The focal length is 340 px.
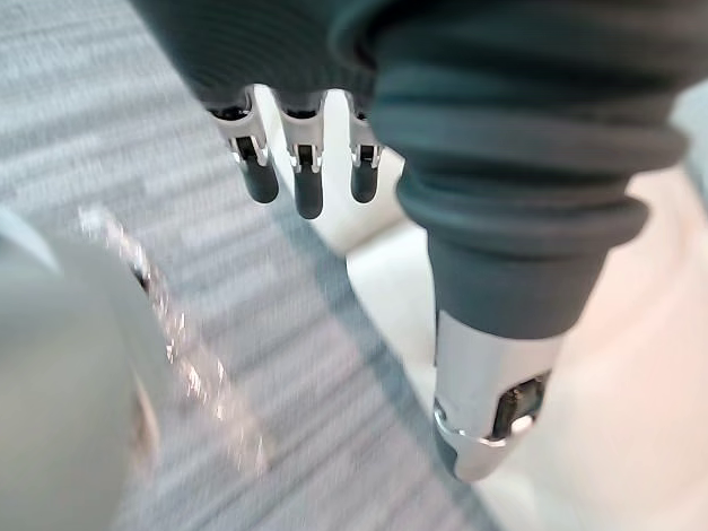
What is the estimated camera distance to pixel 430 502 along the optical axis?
60.2 cm

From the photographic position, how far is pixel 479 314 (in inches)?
2.74

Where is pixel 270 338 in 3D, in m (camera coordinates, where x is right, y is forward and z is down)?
(-0.137, 0.560, 0.119)

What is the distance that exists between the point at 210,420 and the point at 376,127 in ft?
1.816

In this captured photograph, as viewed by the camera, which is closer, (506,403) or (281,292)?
(506,403)

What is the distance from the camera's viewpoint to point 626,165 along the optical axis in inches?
2.06

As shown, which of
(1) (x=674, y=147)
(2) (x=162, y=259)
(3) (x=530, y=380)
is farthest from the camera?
(2) (x=162, y=259)

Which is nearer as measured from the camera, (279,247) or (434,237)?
(434,237)

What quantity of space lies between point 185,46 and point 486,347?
0.291 feet

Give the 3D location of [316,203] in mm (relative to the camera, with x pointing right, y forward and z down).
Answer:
(-19, 178, -32)

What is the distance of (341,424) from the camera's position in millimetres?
571

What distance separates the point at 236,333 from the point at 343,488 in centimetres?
30.8

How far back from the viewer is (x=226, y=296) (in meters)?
0.551

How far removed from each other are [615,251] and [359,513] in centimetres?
54.0

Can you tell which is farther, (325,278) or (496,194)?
(325,278)

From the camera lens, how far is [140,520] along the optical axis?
17.82 inches

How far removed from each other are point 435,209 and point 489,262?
0.014 meters

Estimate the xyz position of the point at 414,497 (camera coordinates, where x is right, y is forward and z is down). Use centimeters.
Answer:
(10.8, 59.3, 41.1)

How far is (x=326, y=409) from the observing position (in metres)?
0.567

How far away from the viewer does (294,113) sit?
0.403 feet

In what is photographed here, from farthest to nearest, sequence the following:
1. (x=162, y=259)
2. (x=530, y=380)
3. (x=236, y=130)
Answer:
1. (x=162, y=259)
2. (x=236, y=130)
3. (x=530, y=380)

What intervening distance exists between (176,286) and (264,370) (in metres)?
0.186

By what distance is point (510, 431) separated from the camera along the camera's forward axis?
0.290 ft
